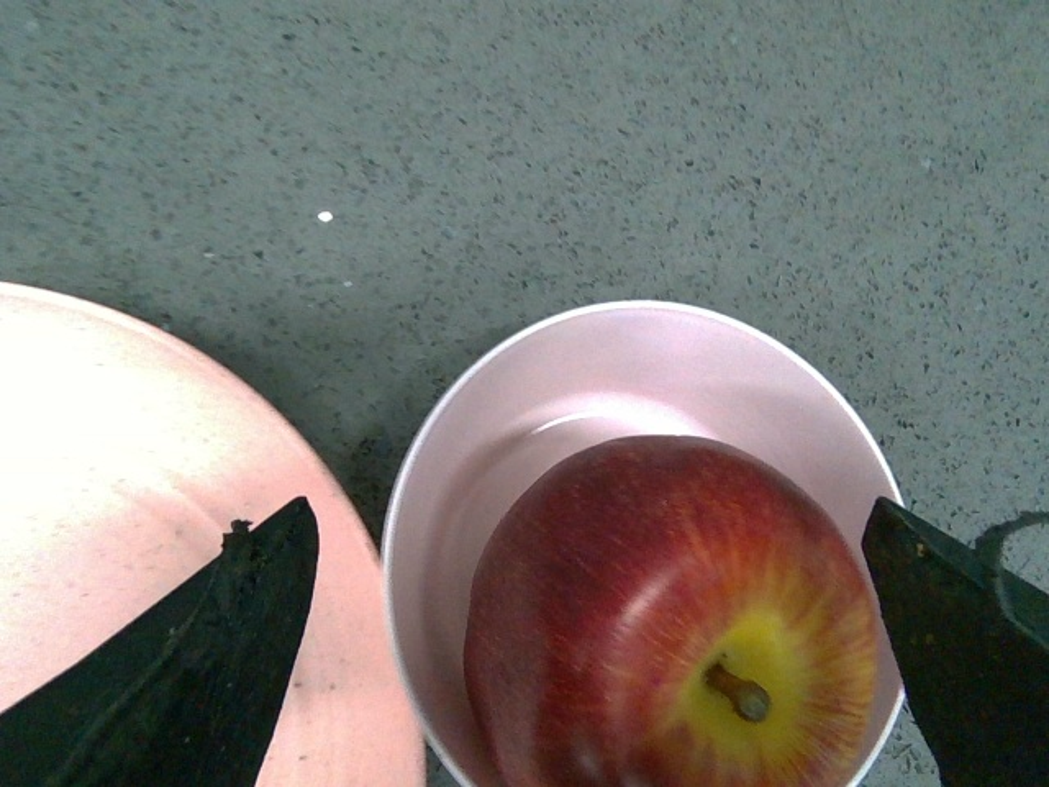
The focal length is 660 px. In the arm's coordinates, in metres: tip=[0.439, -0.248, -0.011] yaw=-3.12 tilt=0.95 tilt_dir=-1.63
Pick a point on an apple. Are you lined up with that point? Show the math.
Apple: pixel (672, 618)
Spot straight below the gripper: (578, 533)
Gap right in the picture ≈ 0.014 m
Gap up in the picture ≈ -0.014 m
Picture right, in the arm's axes = (cos(yaw), sin(yaw)) = (cos(-3.12), sin(-3.12)) = (-1.000, -0.022)
Picture up, in the arm's axes = (-sin(yaw), cos(yaw)) = (0.022, -1.000)
Move = gap right × picture right + gap up × picture up = 0.014 × (-1.000, -0.022) + (-0.014) × (0.022, -1.000) = (-0.014, 0.014) m
New position = tip + move = (0.439, -0.248) + (-0.014, 0.014) = (0.425, -0.234) m
Distance to move = √((-0.014)² + 0.014²) = 0.01980 m
Lined up (within 0.02 m)? 0.01980 < 0.02, so yes
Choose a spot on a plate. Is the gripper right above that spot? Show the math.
Plate: pixel (136, 446)
Spot straight below the gripper: (578, 533)
Gap right in the picture ≈ -0.099 m
Gap up in the picture ≈ 0.029 m
Picture right, in the arm's axes = (cos(yaw), sin(yaw)) = (cos(-3.12), sin(-3.12)) = (-1.000, -0.022)
Picture up, in the arm's axes = (-sin(yaw), cos(yaw)) = (0.022, -1.000)
Move = gap right × picture right + gap up × picture up = -0.099 × (-1.000, -0.022) + 0.029 × (0.022, -1.000) = (0.100, -0.027) m
New position = tip + move = (0.439, -0.248) + (0.100, -0.027) = (0.539, -0.275) m
Distance to move = √(0.100² + (-0.027)²) = 0.104 m
Lined up (within 0.02 m)? 0.104 ≥ 0.02, so no
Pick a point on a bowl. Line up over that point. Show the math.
Bowl: pixel (599, 373)
Spot straight below the gripper: (578, 533)
Gap right in the picture ≈ 0.015 m
Gap up in the picture ≈ 0.052 m
Picture right, in the arm's axes = (cos(yaw), sin(yaw)) = (cos(-3.12), sin(-3.12)) = (-1.000, -0.022)
Picture up, in the arm's axes = (-sin(yaw), cos(yaw)) = (0.022, -1.000)
Move = gap right × picture right + gap up × picture up = 0.015 × (-1.000, -0.022) + 0.052 × (0.022, -1.000) = (-0.014, -0.052) m
New position = tip + move = (0.439, -0.248) + (-0.014, -0.052) = (0.425, -0.300) m
Distance to move = √((-0.014)² + (-0.052)²) = 0.054 m
Lined up to begin with (within 0.02 m)? 0.054 ≥ 0.02, so no
